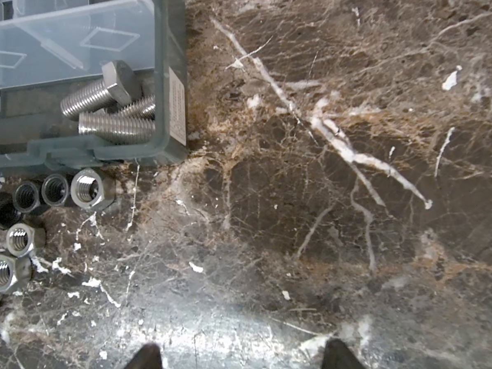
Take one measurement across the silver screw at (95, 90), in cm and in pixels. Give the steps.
Physical size ≈ 5.1 cm
Endpoints: (60, 102), (136, 77)
Size in pixels = √((136 − 60)² + (102 − 77)²) = 80 px
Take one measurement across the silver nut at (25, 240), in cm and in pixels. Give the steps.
Physical size ≈ 2.5 cm
Endpoints: (5, 240), (45, 240)
Size in pixels = 45 − 5 = 40 px
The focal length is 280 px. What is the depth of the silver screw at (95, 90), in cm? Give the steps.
Distance from the camera = focal length × physical size ÷ size in pixels = 280 × 5.1 ÷ 80 = 17.9 cm
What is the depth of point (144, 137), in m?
0.16
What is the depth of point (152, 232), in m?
0.18
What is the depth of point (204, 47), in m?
0.18
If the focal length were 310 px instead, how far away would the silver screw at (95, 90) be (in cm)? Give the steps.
Distance from the camera = focal length × physical size ÷ size in pixels = 310 × 5.1 ÷ 80 = 19.8 cm
